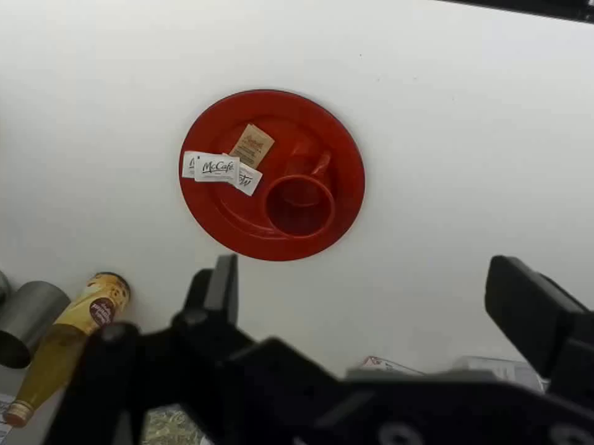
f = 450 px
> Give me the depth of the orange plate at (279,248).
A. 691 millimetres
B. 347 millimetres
A. 691 millimetres
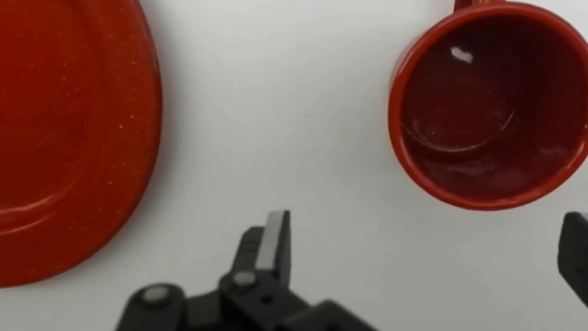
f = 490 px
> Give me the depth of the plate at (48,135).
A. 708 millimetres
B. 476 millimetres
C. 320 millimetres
C. 320 millimetres
